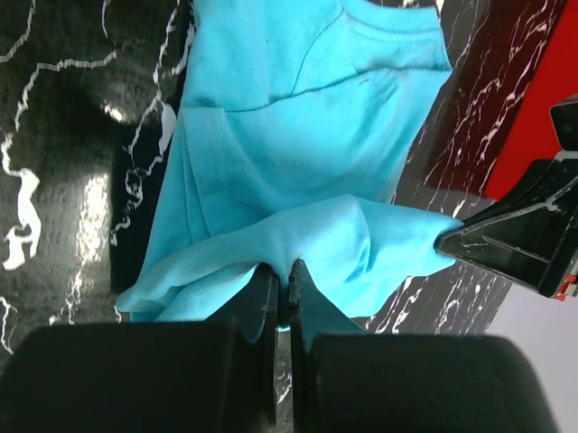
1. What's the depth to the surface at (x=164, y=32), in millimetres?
172 millimetres
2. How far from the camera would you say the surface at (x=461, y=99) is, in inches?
13.6 inches
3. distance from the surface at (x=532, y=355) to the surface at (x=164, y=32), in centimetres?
19.5 centimetres
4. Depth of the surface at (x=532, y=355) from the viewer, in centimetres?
3.2 centimetres
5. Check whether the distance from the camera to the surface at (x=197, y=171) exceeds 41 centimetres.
No
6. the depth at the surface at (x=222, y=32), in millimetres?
183 millimetres
